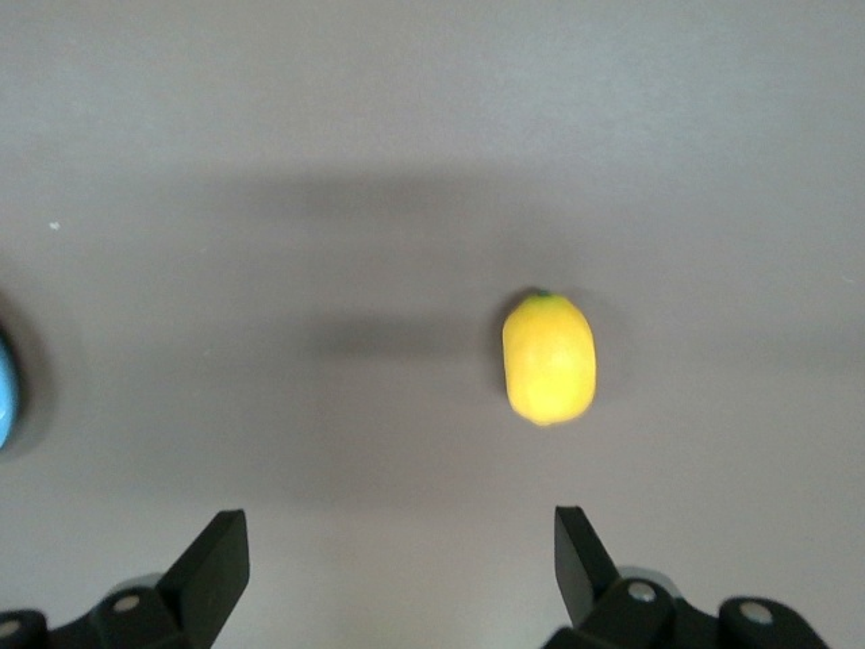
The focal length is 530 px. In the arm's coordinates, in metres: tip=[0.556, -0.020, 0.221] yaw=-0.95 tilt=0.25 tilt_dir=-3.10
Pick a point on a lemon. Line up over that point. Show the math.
Lemon: at (548, 344)
Going straight down, the gripper lands at: (460, 312)
Error right in the picture ~ 0.057 m
Error up in the picture ~ -0.004 m
Picture right, in the arm's axes = (cos(yaw), sin(yaw)) = (cos(-0.95), sin(-0.95)) = (0.582, -0.813)
Picture up, in the arm's axes = (-sin(yaw), cos(yaw)) = (0.813, 0.582)
Move = error right * picture right + error up * picture up = 0.057 * (0.582, -0.813) + (-0.004) * (0.813, 0.582) = (0.030, -0.049) m
Goal = tip + move = (0.556, -0.020) + (0.030, -0.049) = (0.586, -0.069) m
Length of the move = sqrt(0.030**2 + (-0.049)**2) = 0.057 m
Lined up before the move (within 0.02 m)? 0.057 >= 0.02, so no
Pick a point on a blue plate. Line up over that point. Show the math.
Blue plate: at (10, 395)
Going straight down, the gripper lands at: (460, 312)
Error right in the picture ~ -0.371 m
Error up in the picture ~ -0.079 m
Picture right, in the arm's axes = (cos(yaw), sin(yaw)) = (cos(-0.95), sin(-0.95)) = (0.582, -0.813)
Picture up, in the arm's axes = (-sin(yaw), cos(yaw)) = (0.813, 0.582)
Move = error right * picture right + error up * picture up = -0.371 * (0.582, -0.813) + (-0.079) * (0.813, 0.582) = (-0.280, 0.256) m
Goal = tip + move = (0.556, -0.020) + (-0.280, 0.256) = (0.276, 0.236) m
Length of the move = sqrt((-0.280)**2 + 0.256**2) = 0.379 m
Lined up before the move (within 0.02 m)? 0.379 >= 0.02, so no
